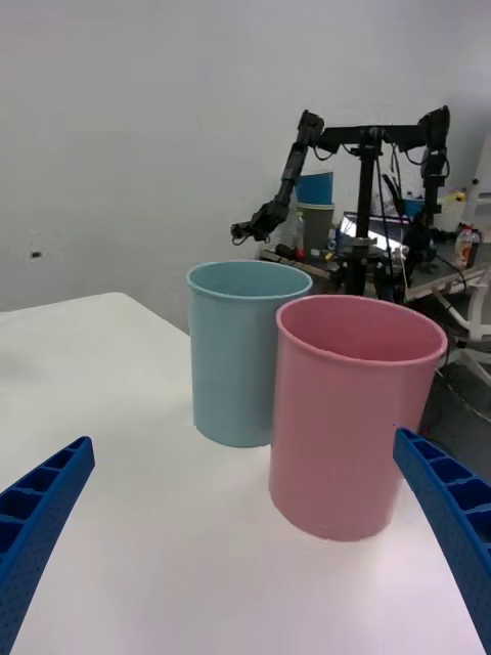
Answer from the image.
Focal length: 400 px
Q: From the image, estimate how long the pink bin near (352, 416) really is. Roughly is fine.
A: It's 0.26m long.
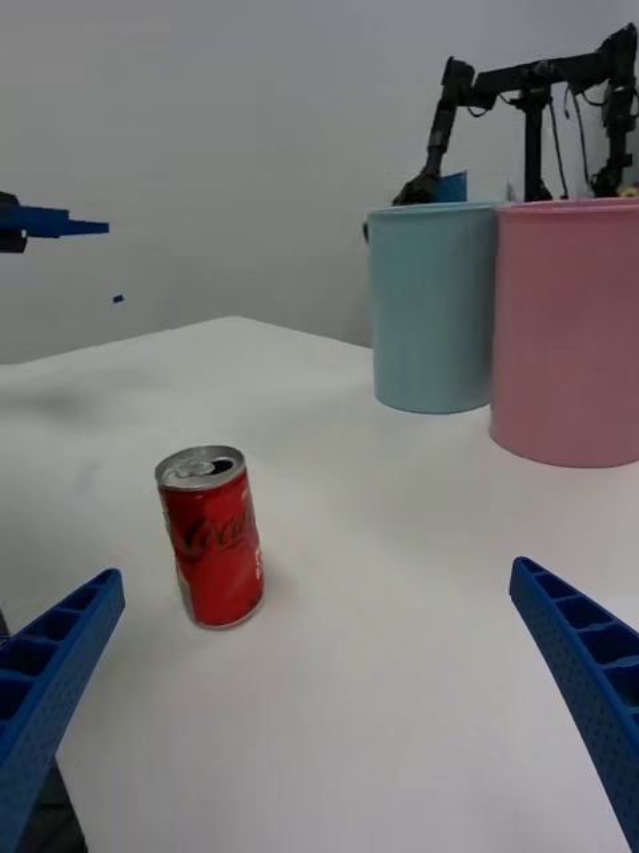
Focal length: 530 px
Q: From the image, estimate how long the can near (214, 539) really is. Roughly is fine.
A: It's 0.11m long.
